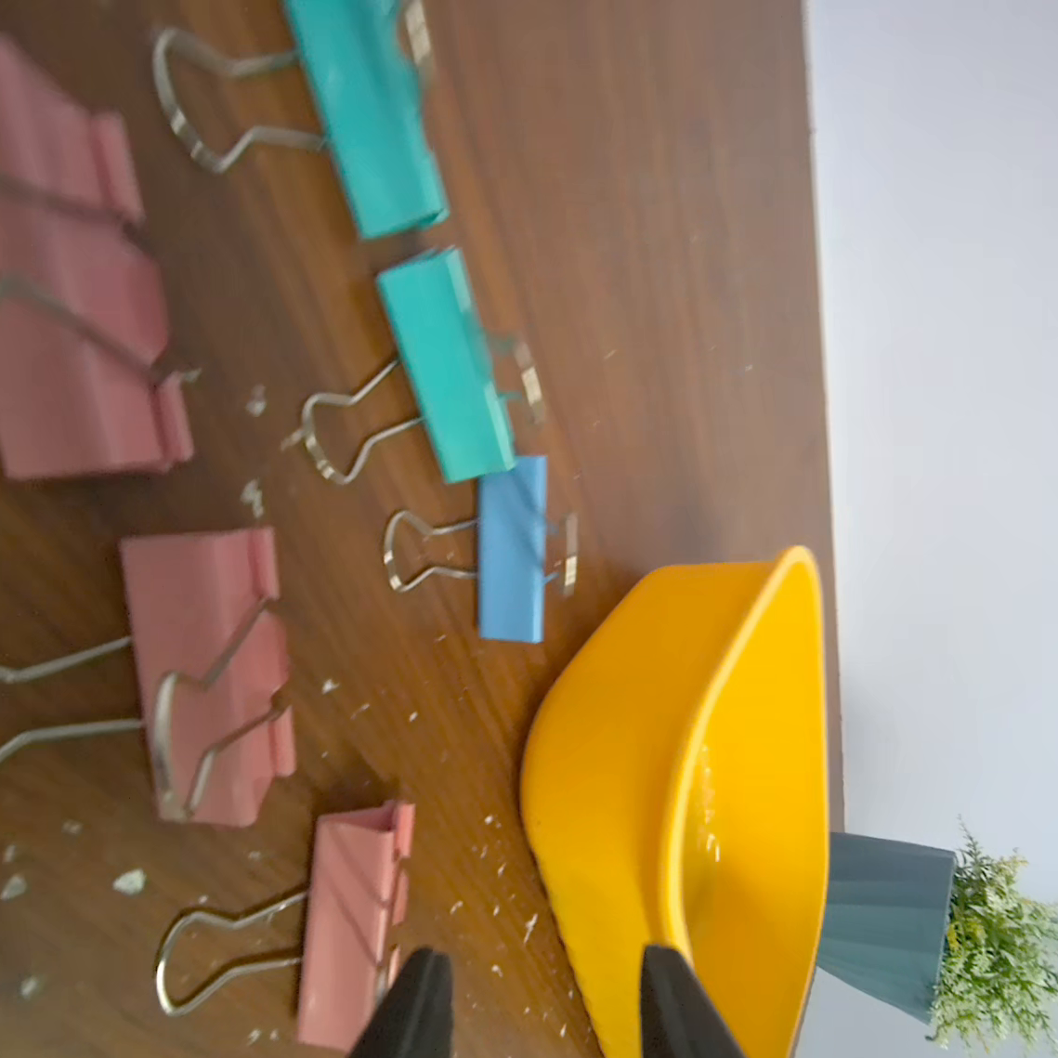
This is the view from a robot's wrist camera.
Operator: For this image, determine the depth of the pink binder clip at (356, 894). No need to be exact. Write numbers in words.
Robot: fifteen centimetres
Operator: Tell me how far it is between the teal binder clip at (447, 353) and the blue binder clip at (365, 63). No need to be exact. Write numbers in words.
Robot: six centimetres
